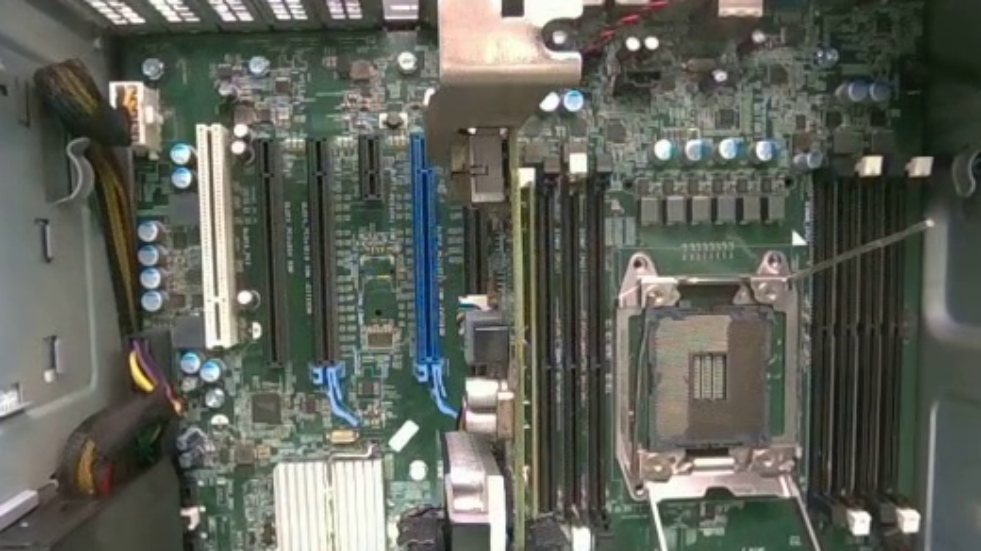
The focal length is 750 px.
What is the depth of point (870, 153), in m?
0.301
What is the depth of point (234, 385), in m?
0.301
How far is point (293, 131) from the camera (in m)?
0.294
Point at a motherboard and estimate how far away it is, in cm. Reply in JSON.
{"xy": [332, 289], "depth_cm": 29.9}
